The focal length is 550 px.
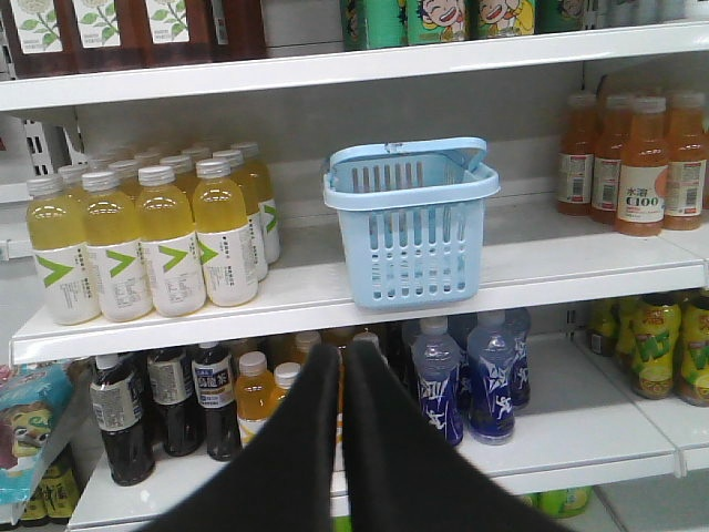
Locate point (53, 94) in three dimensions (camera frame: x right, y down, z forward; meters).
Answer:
(-0.300, -0.157, 0.576)

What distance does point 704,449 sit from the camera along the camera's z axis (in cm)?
80.1

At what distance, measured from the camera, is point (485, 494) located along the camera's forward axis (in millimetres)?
65

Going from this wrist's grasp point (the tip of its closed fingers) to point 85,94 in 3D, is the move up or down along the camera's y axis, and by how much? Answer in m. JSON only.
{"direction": "up", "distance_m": 0.189}

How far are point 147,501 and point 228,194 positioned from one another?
478mm

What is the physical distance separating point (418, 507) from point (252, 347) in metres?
0.809

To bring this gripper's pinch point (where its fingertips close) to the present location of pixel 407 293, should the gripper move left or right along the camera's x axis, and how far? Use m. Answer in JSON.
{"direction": "right", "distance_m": 0.078}

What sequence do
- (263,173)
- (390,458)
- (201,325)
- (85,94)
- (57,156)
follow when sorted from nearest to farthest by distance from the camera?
(390,458) → (85,94) → (201,325) → (263,173) → (57,156)

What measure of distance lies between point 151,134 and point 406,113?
1.469 ft

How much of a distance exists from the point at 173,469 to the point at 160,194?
0.465 metres

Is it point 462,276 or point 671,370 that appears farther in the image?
point 671,370

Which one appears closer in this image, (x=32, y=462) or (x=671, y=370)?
(x=32, y=462)

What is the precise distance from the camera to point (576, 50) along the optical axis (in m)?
0.607

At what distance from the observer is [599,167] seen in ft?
2.831

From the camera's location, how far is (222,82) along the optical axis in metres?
0.590

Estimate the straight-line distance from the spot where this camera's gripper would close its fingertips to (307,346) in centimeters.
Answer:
72.3

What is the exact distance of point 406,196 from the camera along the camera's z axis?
58.5 cm

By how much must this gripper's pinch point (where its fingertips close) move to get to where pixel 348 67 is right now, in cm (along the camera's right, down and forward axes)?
(0.8, -22.3, 47.6)

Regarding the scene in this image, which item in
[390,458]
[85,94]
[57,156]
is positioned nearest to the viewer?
[390,458]

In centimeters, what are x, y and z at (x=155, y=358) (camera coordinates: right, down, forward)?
(-28.4, 17.5, 84.5)

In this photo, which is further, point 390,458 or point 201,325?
point 201,325

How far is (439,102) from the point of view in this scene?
967 mm

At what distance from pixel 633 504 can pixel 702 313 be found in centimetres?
41.8

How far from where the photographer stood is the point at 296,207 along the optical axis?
1007 millimetres

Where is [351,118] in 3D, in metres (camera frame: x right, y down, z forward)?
(0.019, -0.224, 0.967)

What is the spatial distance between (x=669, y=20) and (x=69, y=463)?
4.235 feet

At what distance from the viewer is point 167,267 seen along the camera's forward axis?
660 mm
